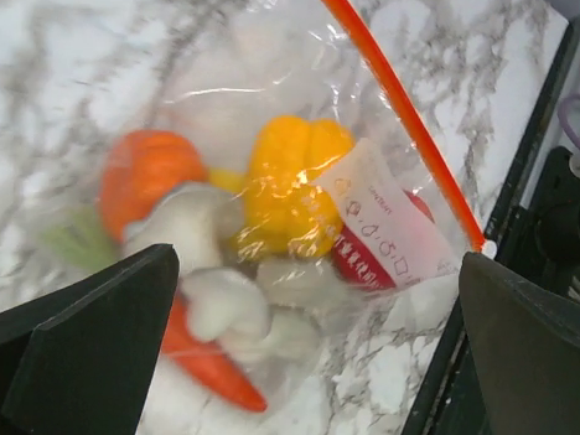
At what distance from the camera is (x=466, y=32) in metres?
0.498

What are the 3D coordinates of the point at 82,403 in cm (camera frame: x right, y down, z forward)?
(-4.1, 3.7, 10.0)

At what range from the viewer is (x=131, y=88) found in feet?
1.289

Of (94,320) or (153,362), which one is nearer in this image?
(94,320)

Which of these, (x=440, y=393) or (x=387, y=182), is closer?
(x=387, y=182)

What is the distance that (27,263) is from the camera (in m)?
0.353

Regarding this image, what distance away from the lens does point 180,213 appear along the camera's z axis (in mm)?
291

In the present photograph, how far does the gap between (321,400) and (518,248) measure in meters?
0.242

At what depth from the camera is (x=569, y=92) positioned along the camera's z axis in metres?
0.521

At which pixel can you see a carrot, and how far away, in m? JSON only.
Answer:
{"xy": [213, 366], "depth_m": 0.330}

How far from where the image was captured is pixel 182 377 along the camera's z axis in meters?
0.366

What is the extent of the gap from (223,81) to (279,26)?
0.078m

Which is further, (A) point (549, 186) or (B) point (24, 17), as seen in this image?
(A) point (549, 186)

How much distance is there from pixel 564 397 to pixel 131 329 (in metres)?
0.095

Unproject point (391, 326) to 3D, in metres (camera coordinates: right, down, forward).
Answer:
(0.088, 0.094, 0.417)

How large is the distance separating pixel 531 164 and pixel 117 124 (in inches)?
15.78

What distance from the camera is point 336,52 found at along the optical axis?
0.449 m

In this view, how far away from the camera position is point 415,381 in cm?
41.5

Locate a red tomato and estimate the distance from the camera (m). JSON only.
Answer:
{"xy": [362, 262], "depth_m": 0.308}
